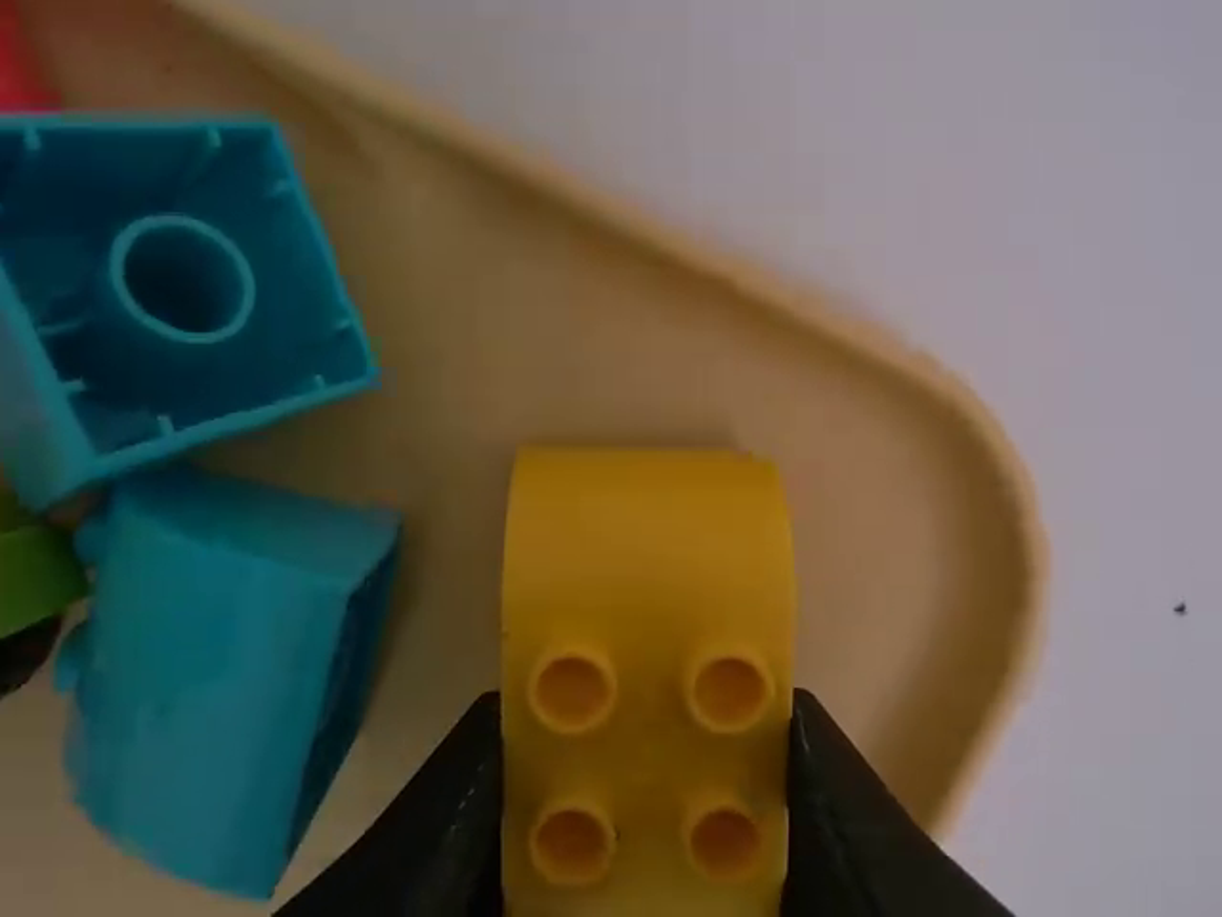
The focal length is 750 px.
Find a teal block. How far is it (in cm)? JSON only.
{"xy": [346, 373], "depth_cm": 8.6}
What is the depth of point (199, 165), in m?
0.080
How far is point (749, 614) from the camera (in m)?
0.079
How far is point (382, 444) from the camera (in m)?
0.099
